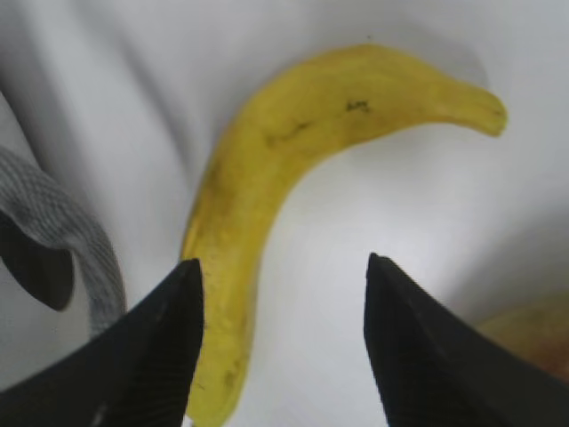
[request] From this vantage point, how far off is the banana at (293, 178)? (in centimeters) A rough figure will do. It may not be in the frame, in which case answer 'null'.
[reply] 16
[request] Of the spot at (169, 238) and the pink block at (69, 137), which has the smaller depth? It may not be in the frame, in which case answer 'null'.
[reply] null
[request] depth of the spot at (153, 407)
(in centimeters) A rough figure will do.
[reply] 8
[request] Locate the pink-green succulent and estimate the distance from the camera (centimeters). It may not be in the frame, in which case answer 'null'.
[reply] null
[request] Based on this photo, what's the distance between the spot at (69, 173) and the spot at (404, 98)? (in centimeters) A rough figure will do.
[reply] 17
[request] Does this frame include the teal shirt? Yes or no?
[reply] no
